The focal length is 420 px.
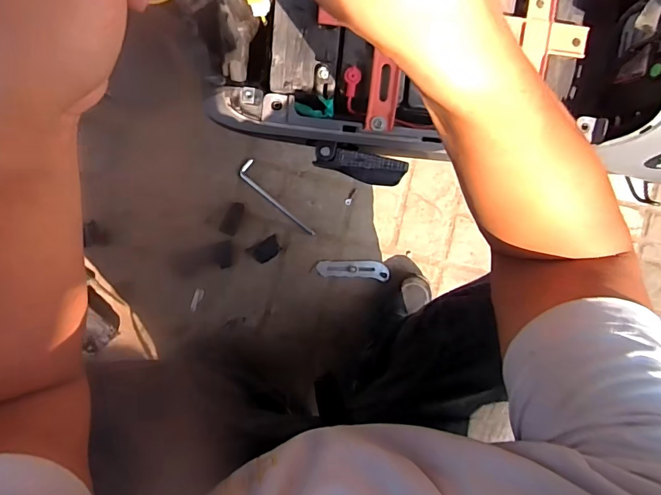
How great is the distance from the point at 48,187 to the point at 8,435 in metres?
0.155

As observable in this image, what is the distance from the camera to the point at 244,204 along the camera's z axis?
28.94 inches

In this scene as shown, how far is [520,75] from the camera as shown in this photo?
0.187 metres

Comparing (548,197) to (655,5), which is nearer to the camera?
(548,197)

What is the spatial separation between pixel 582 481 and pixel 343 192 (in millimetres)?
615

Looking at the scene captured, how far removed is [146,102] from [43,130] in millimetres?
579

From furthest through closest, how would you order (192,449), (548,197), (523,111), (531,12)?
(192,449) → (531,12) → (548,197) → (523,111)

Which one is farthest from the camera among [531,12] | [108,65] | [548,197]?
[531,12]

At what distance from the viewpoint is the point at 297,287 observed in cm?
74.8

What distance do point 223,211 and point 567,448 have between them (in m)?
0.622

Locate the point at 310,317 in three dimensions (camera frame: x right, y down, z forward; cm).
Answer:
(-3.6, 12.6, 75.1)

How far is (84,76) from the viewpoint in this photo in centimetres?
15.4

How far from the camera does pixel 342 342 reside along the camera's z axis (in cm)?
76.1

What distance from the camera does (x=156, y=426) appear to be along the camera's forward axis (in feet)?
2.291

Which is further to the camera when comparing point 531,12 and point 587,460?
point 531,12

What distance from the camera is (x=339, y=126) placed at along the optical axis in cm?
46.6

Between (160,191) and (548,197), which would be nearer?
(548,197)

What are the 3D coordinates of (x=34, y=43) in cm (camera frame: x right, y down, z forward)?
(-9.6, -6.6, 13.6)

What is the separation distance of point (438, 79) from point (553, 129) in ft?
0.298

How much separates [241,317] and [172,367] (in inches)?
5.67

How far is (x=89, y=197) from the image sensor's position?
27.58 inches

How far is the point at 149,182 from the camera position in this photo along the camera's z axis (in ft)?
2.324

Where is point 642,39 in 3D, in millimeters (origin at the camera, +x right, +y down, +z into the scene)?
(323, -216, 432)
